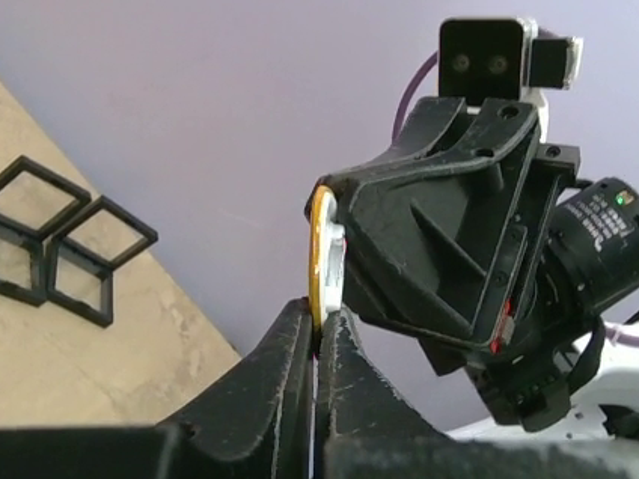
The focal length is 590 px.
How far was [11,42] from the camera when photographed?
2.305 feet

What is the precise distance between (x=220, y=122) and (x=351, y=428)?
2.172 ft

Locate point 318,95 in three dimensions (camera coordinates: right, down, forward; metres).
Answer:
(0.000, -0.169, 0.686)

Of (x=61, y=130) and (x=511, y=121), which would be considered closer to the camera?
(x=511, y=121)

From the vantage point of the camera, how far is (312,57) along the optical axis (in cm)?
67.5

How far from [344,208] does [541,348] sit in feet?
0.709

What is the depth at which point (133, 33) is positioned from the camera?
0.687m

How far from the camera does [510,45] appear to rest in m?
0.260

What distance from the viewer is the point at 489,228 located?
0.219m

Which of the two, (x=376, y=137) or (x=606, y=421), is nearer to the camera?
(x=606, y=421)

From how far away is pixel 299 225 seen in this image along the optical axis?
0.730 m

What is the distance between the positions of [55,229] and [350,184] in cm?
44.8

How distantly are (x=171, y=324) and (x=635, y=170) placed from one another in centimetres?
55.9

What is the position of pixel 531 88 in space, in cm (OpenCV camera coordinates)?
(9.9, -7.1, 26.8)

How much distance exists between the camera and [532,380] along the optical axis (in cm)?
32.9

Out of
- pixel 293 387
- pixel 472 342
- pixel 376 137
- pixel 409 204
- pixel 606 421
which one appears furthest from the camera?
pixel 376 137

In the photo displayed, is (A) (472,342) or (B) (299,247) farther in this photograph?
(B) (299,247)

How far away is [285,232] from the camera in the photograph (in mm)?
734

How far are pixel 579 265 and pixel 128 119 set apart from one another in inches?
22.79

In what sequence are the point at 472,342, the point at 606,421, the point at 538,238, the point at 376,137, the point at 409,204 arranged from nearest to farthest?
the point at 409,204 < the point at 472,342 < the point at 538,238 < the point at 606,421 < the point at 376,137

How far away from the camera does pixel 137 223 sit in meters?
0.567

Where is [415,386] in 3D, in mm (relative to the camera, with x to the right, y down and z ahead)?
(128, 195, 780)

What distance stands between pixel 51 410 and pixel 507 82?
38.8cm
